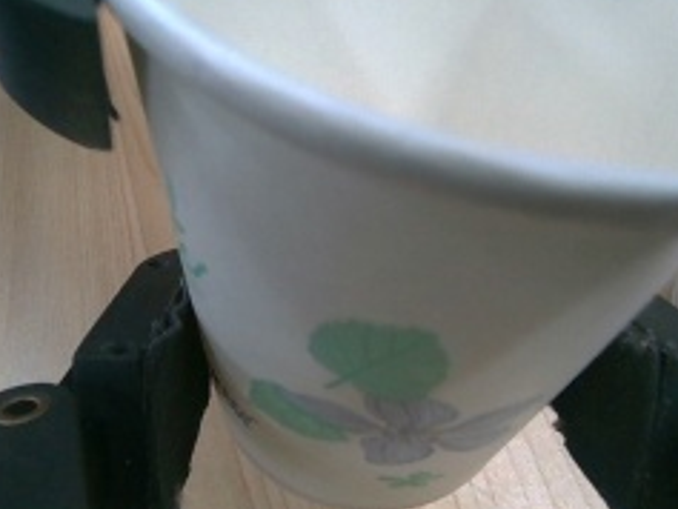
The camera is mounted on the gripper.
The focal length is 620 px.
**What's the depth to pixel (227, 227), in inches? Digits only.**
2.0

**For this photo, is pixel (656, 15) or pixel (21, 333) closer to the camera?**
pixel (656, 15)

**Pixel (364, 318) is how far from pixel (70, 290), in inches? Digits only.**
7.9

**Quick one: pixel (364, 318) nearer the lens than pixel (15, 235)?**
Yes.

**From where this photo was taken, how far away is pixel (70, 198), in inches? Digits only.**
9.8

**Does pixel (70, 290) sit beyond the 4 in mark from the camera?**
Yes.

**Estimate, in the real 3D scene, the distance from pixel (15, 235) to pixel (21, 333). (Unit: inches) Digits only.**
1.8

